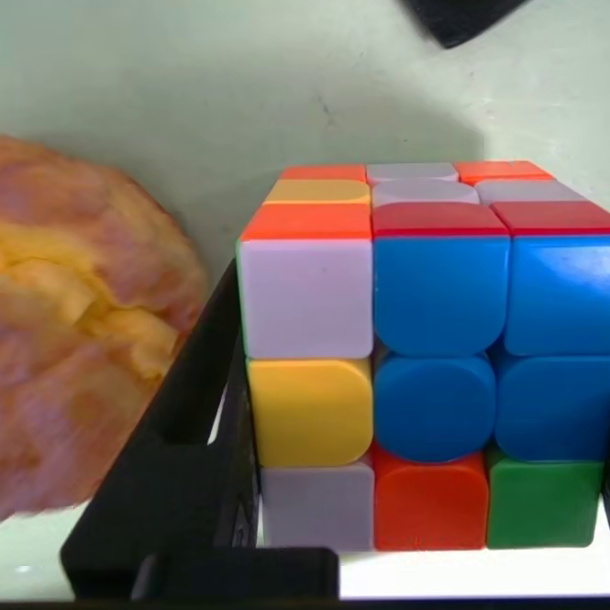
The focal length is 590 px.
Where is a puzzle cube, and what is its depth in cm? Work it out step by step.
Location: (434, 391)
Endpoints: (374, 407), (495, 408)
Span in pixels = √((495 − 374)² + (408 − 407)²) = 121 px
Real span ≈ 2.0 cm
Depth = focal length × real span / span in pixels = 590 × 2.0 / 121 = 9.8 cm
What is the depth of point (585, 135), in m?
0.145
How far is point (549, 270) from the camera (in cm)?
8.9
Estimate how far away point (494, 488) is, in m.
0.102
